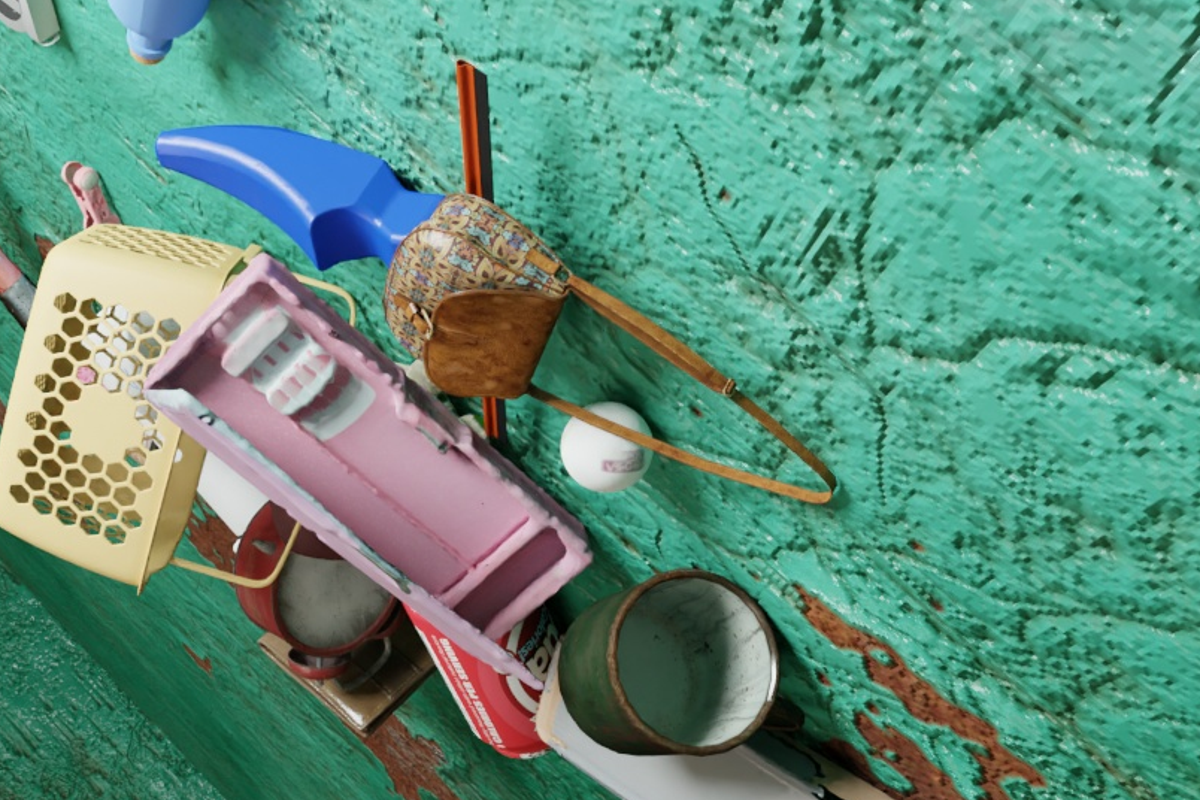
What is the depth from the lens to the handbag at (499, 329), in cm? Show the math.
Edges: (432, 212), (823, 503)
True size across the view ≈ 19.5 cm
Size in pixels = √((823 − 432)² + (503 − 212)²) = 487 px
Focal length ≈ 1370 px
Depth = focal length × true size ÷ size in pixels = 1370 × 19.5 ÷ 487 = 54.9 cm
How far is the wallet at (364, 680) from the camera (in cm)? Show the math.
Edges: (264, 634), (369, 736)
True size across the view ≈ 10.8 cm
Size in pixels = √((369 − 264)² + (736 − 634)²) = 146 px
Depth = focal length × true size ÷ size in pixels = 1370 × 10.8 ÷ 146 = 101.3 cm
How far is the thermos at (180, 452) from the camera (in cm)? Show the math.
Edges: (121, 305), (234, 537)
True size across the view ≈ 19.0 cm
Size in pixels = √((234 − 121)² + (537 − 305)²) = 258 px
Depth = focal length × true size ÷ size in pixels = 1370 × 19.0 ÷ 258 = 100.9 cm
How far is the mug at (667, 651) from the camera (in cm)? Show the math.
Edges: (556, 663), (779, 662)
True size across the view ≈ 10.8 cm
Size in pixels = √((779 − 556)² + (663 − 662)²) = 223 px
Depth = focal length × true size ÷ size in pixels = 1370 × 10.8 ÷ 223 = 66.3 cm
